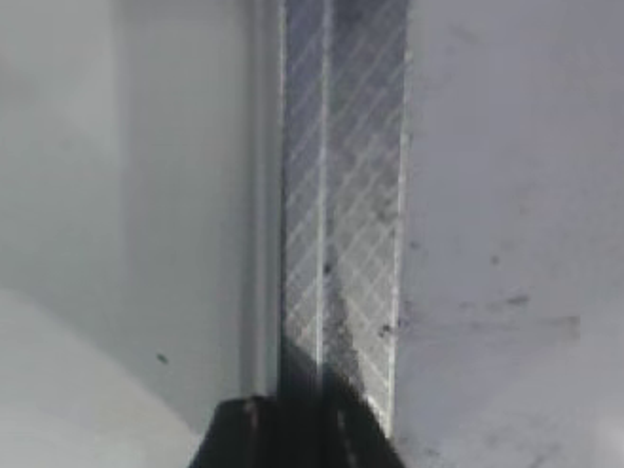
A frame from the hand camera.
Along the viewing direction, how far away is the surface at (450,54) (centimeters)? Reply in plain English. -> The z-distance from the camera to the surface at (450,54) is 11.2 cm.
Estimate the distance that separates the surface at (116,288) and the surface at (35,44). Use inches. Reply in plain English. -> Going straight from the surface at (116,288) to the surface at (35,44) covers 1.3 in.
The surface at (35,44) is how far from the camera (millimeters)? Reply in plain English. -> The z-distance from the camera to the surface at (35,44) is 105 mm.
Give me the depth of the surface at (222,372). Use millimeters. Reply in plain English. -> The distance between the lens and the surface at (222,372) is 126 mm.
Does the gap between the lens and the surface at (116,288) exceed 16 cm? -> No.
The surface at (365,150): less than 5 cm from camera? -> No.
